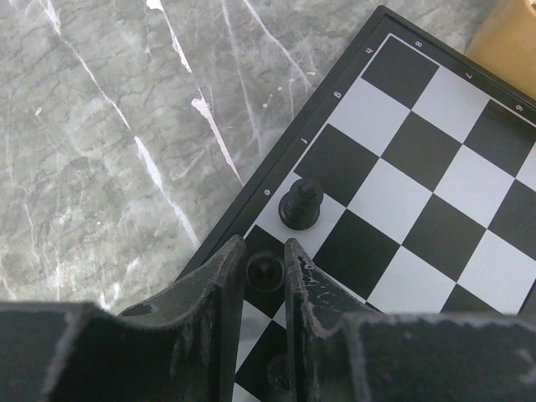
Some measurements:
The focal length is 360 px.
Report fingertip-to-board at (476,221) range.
My estimate: 4.2 inches.

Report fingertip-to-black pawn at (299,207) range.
My estimate: 0.9 inches.

